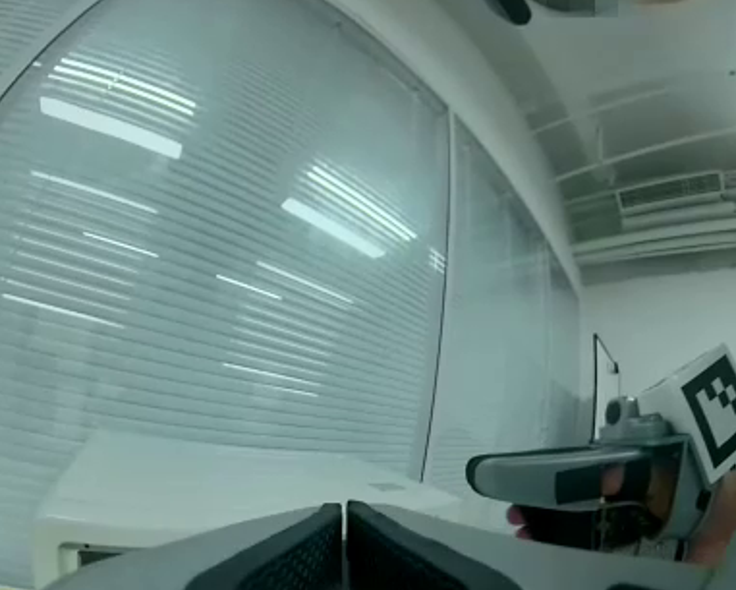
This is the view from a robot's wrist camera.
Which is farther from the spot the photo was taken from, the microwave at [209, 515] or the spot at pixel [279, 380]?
the spot at pixel [279, 380]
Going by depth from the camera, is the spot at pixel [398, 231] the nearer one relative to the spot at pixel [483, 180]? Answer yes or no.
yes
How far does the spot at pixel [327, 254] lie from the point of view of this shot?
about 60.1 cm
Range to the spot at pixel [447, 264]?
about 90.1 cm
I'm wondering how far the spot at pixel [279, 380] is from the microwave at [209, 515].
about 33.5 cm
